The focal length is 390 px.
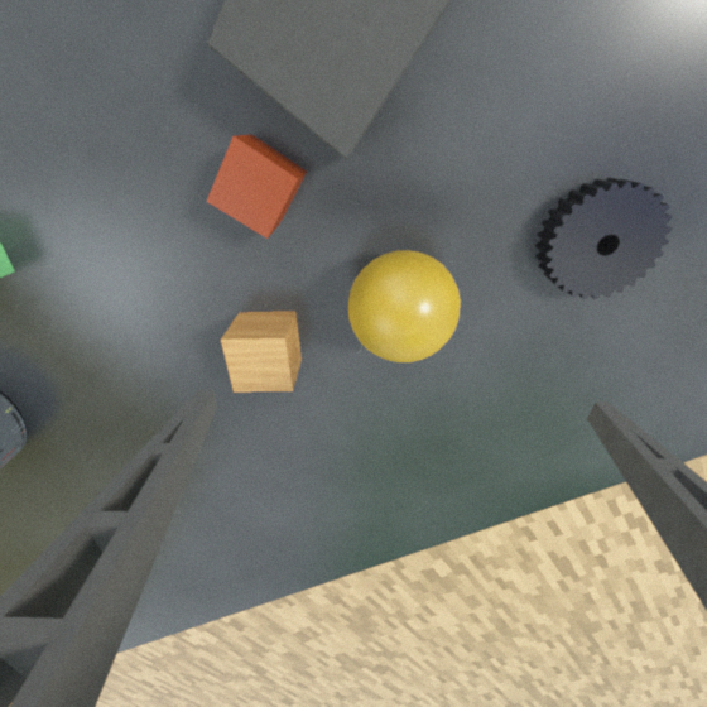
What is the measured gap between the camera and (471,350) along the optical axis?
24.4 cm

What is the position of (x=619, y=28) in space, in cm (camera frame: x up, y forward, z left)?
(13.6, 16.2, -11.2)

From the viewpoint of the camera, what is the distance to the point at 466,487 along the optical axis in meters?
0.31

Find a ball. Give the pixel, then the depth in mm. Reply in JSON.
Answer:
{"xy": [404, 306], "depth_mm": 171}

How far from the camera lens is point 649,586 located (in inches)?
71.46

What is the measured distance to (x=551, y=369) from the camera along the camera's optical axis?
24.9 cm

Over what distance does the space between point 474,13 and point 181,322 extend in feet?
0.70

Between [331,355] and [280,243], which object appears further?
[331,355]

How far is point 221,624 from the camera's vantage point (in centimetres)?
213.1

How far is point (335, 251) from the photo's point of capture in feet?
0.70

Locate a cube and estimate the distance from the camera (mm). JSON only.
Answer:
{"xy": [255, 184], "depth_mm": 170}

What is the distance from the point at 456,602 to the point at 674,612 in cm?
108.4

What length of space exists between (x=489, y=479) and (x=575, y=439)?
69mm

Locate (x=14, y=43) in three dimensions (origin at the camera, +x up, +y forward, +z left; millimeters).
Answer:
(137, 171, 150)

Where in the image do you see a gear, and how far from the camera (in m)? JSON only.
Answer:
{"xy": [616, 251], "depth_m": 0.193}

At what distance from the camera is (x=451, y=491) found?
311 millimetres

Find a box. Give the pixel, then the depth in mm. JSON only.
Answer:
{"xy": [325, 56], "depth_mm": 140}

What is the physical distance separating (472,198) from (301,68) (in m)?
0.10

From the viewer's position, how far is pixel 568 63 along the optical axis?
16.9 centimetres

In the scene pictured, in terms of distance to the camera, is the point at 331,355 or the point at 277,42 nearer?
the point at 277,42

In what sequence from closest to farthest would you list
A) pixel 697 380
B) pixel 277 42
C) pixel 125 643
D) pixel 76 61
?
1. pixel 277 42
2. pixel 76 61
3. pixel 697 380
4. pixel 125 643
